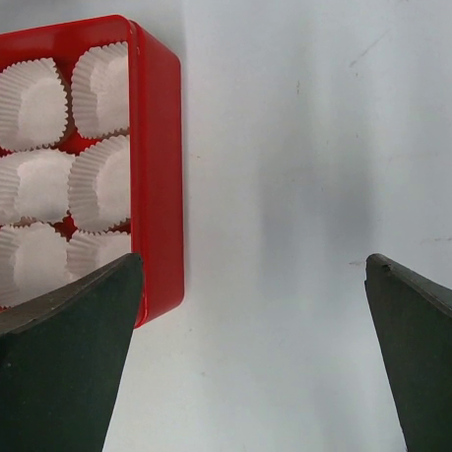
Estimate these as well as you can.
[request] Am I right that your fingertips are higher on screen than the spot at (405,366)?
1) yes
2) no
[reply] 1
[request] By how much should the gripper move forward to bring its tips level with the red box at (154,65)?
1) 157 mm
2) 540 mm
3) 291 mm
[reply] 1
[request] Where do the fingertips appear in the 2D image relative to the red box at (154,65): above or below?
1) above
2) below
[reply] 2
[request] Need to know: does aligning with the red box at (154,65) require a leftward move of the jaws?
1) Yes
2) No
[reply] 1
